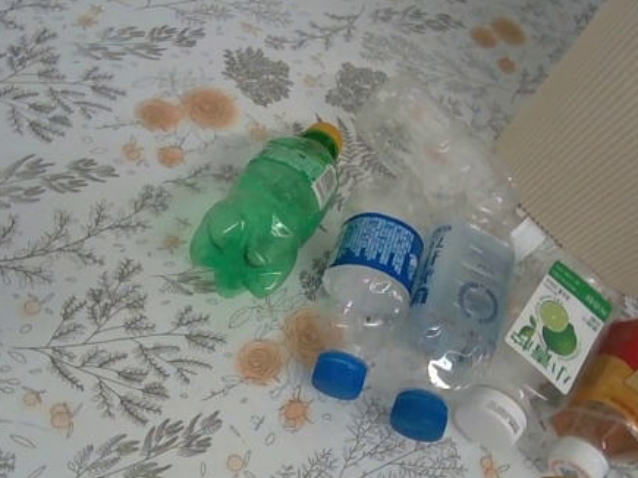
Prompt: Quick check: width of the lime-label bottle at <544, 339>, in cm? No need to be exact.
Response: Around 5 centimeters across.

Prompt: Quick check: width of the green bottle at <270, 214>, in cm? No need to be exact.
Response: Around 6 centimeters across.

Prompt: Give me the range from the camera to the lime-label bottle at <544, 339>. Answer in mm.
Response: 378 millimeters.

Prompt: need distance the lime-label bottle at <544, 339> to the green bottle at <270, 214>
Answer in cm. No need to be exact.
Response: About 20 centimeters.

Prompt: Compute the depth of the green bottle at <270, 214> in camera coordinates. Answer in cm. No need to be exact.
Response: Somewhere near 33 centimeters.

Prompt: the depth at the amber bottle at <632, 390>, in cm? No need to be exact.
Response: The depth is 36 centimeters.

